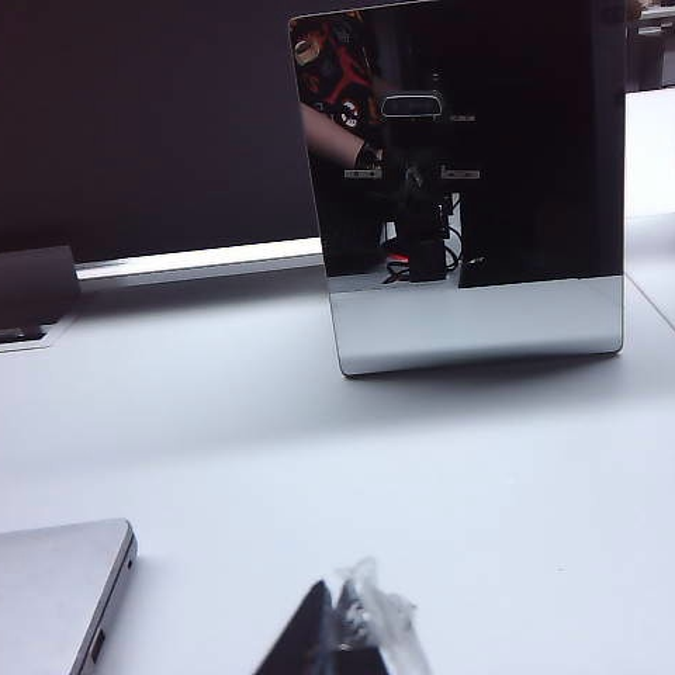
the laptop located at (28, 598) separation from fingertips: 10 inches.
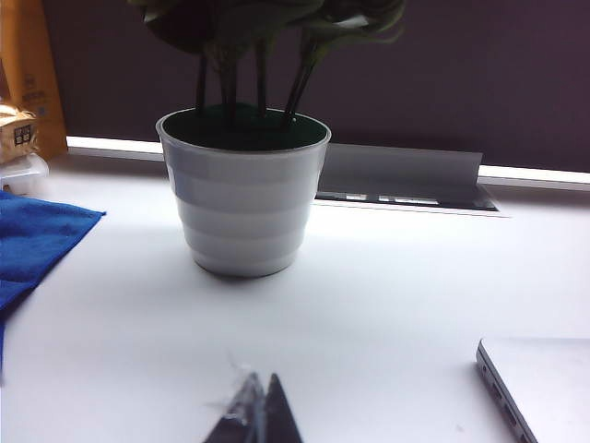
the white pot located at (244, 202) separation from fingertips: 10 inches.
